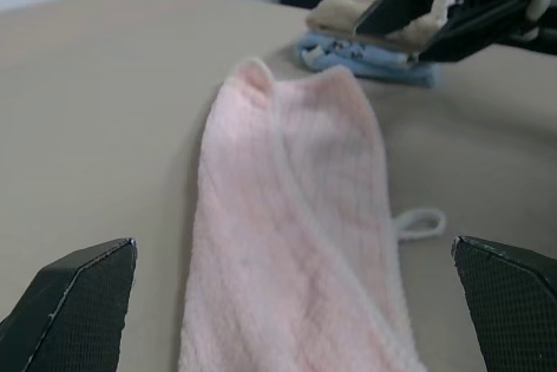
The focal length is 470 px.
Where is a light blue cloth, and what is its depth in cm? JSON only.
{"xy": [319, 52], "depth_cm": 54.3}
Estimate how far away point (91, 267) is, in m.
0.079
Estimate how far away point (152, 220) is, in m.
0.300
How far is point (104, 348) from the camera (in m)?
0.082
